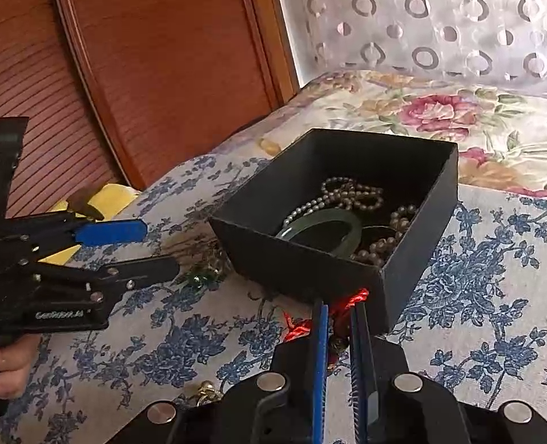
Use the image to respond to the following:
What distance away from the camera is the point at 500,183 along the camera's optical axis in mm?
633

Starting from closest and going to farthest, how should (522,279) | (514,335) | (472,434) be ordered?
1. (472,434)
2. (514,335)
3. (522,279)

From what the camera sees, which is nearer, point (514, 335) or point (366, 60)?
point (514, 335)

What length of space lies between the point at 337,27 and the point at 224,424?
228.4 centimetres

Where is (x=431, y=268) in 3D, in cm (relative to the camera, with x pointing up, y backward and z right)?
(-3.0, -20.8, 10.1)

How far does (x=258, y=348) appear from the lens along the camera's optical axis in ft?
0.674

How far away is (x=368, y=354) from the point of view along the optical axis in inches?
3.37

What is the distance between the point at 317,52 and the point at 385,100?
3.905 ft

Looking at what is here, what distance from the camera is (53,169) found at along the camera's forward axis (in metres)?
0.789

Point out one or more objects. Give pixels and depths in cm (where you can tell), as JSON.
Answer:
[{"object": "green bangle", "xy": [326, 230]}, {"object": "black open box", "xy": [284, 245], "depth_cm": 18.9}, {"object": "wooden wardrobe", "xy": [55, 13]}, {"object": "red cord bracelet", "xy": [361, 295]}]

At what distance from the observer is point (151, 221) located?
37.3cm

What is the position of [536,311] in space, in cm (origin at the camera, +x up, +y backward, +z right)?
(-5.2, -15.5, 14.7)

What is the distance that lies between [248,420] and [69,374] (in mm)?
246

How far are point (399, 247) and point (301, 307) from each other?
3.40 inches

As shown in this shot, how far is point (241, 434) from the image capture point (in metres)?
0.063

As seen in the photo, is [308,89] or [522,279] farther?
[308,89]

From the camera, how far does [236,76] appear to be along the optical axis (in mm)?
1213

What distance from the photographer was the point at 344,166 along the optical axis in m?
0.294
